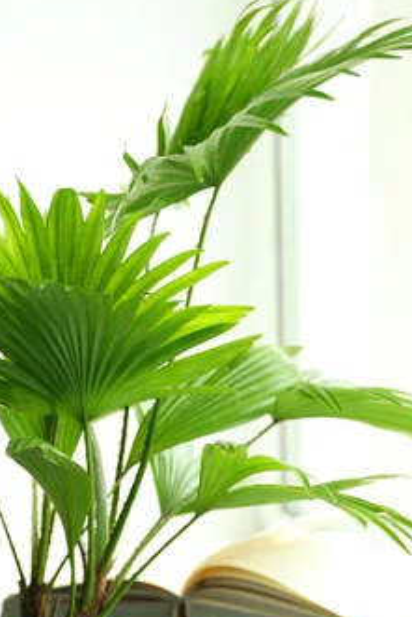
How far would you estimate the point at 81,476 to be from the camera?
24.9 inches

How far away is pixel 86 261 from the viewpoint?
2.10 feet

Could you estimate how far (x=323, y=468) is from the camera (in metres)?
1.60

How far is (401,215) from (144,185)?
74 centimetres

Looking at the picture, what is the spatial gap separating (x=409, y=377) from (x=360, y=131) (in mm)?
340

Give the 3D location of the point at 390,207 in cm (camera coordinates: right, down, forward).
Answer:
(22, -12, 141)

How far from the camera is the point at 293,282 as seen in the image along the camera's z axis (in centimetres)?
165

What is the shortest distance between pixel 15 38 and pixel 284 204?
434mm

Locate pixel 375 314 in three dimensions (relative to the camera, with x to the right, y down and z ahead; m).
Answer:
(0.21, 0.01, 1.46)

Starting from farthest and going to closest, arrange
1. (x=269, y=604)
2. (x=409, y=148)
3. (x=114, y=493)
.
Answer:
(x=409, y=148) > (x=269, y=604) > (x=114, y=493)

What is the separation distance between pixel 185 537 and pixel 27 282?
3.43 ft

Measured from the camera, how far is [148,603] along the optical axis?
0.99 m

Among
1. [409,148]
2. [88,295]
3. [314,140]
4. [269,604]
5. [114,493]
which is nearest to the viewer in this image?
[88,295]

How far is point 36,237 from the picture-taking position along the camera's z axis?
25.4 inches

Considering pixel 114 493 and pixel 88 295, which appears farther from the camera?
pixel 114 493

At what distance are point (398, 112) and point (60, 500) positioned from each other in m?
0.86

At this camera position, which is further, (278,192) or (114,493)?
(278,192)

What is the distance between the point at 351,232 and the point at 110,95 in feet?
1.20

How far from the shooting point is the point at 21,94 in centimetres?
149

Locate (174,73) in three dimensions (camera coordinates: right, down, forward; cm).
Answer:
(-4, -32, 158)

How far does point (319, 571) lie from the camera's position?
95cm

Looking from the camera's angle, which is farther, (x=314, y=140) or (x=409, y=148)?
(x=314, y=140)

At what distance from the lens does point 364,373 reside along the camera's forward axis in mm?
1524
